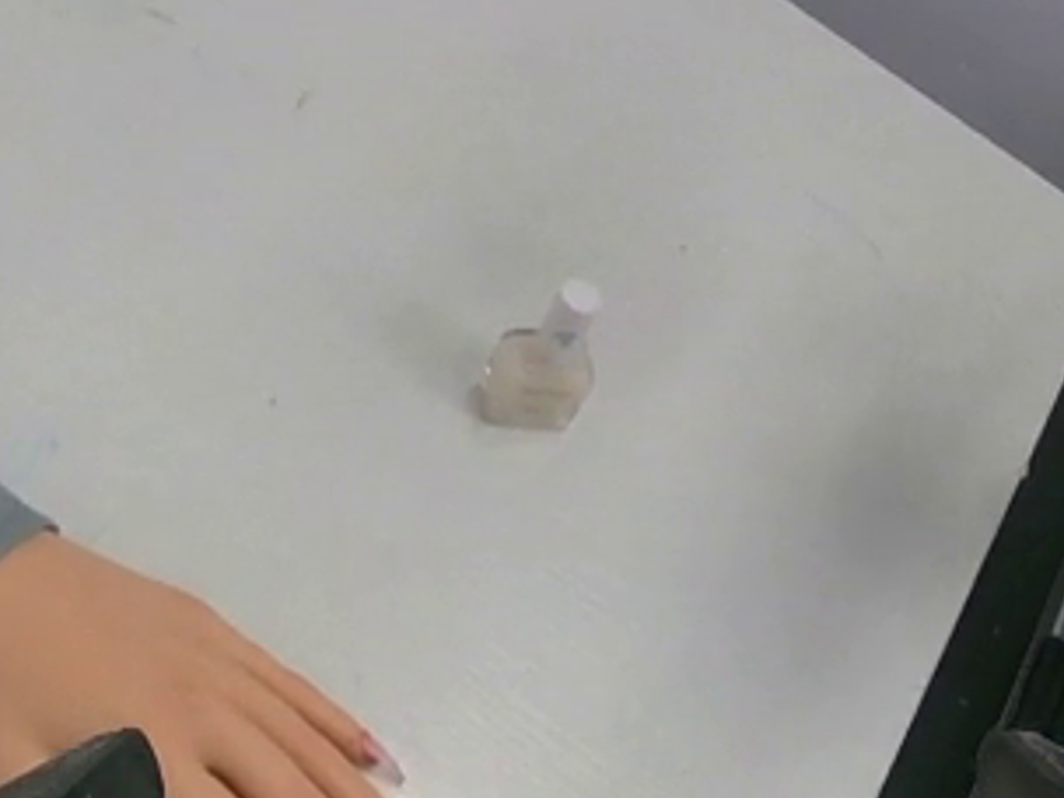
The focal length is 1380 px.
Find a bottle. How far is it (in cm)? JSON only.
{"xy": [537, 386], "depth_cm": 52.0}
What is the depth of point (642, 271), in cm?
59.0
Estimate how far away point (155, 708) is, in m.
0.380
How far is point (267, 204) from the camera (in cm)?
53.5
